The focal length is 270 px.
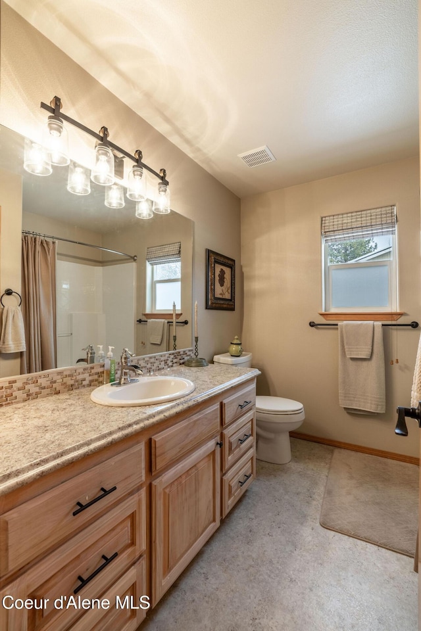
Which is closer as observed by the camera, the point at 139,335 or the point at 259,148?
the point at 139,335

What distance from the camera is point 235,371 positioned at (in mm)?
1848

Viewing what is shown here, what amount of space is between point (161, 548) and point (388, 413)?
2212mm

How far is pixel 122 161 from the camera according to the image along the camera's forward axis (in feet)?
5.34

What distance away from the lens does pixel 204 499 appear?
1.36 metres

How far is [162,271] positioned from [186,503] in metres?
1.41

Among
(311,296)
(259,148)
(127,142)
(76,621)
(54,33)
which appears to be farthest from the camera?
(311,296)

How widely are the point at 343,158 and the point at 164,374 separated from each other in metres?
2.29

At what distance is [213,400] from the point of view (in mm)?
1429

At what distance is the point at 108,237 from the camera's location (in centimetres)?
160

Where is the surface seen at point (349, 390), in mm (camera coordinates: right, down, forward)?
(1258, 675, 2486)

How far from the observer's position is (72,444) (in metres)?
0.80

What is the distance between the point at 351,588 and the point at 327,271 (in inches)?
91.1

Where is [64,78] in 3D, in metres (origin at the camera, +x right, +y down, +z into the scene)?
(-0.72, -1.17, 1.35)

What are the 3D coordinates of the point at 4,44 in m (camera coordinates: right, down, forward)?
(-0.85, -1.12, 1.13)

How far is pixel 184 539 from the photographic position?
1.23 meters

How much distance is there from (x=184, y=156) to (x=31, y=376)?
193 centimetres

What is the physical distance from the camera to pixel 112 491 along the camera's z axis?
90 centimetres

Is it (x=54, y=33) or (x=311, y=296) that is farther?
(x=311, y=296)

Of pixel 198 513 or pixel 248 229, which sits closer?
pixel 198 513

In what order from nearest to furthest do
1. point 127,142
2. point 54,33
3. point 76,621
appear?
1. point 76,621
2. point 54,33
3. point 127,142

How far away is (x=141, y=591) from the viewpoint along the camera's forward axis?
1.02 metres

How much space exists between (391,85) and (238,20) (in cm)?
97
